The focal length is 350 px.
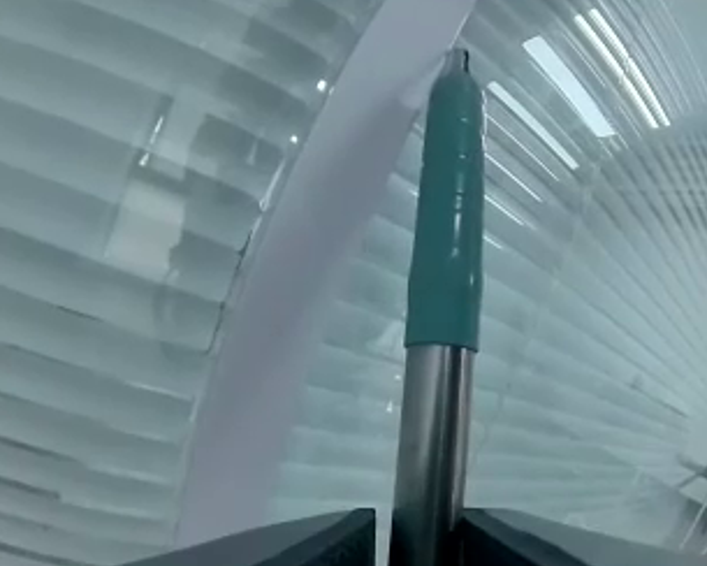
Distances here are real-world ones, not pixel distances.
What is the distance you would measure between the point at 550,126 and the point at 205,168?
18.4 cm

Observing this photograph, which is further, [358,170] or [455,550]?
[358,170]

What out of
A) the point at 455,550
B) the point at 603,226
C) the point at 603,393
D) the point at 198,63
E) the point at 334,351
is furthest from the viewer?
the point at 603,393

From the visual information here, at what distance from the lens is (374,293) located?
16.5 centimetres

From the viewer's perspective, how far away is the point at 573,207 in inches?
7.89

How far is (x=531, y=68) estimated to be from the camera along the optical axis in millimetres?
172

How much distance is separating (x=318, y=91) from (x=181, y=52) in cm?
5.6

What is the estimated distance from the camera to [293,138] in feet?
0.453

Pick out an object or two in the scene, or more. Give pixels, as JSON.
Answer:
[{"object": "window post", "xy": [337, 244]}]

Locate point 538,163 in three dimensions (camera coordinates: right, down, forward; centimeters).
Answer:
(10.5, -7.4, 18.5)

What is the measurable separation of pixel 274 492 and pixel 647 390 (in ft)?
1.236

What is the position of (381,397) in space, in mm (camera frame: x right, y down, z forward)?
(13, 60, 176)

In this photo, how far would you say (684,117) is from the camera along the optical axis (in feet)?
0.761

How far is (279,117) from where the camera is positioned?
0.137m

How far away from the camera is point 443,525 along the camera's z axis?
8.6 centimetres

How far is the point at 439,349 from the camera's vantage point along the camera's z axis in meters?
0.098

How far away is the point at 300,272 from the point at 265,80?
7.9cm

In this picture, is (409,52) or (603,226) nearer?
(409,52)
